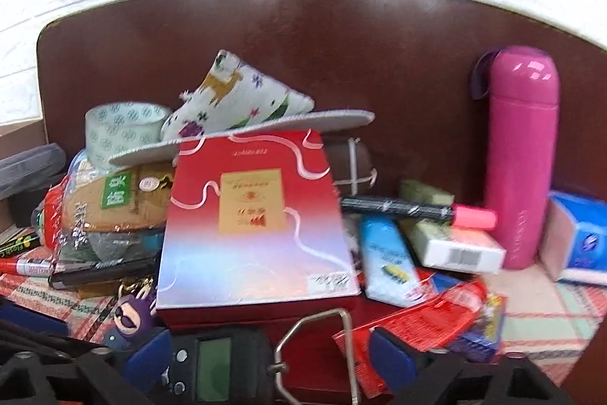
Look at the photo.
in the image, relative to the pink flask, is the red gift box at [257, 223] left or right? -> Left.
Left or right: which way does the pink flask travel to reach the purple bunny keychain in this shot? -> Left.
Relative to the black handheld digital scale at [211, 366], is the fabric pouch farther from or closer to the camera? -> Farther.
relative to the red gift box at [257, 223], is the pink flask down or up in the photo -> Up.
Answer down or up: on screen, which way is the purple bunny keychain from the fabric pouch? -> Down.
